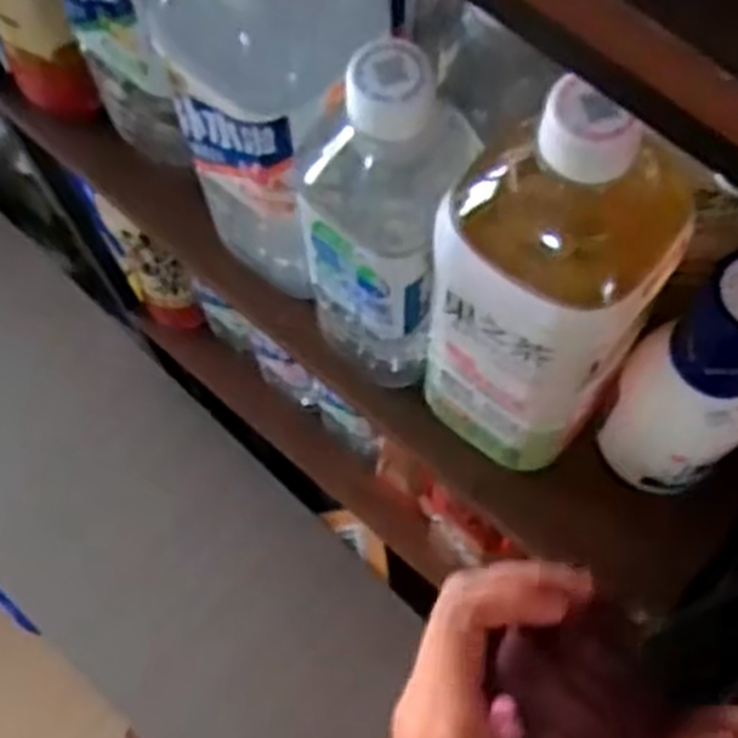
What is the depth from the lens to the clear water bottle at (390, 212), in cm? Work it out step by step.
Edge pixels: (417, 46), (339, 351)
True span across the line of sight ~ 13.2 cm
Apparent span = sqrt((417 - 339)**2 + (351 - 46)**2) = 315 px
Focal length ~ 960 px
Depth = focal length * true span / apparent span = 960 * 13.2 / 315 = 40.2 cm
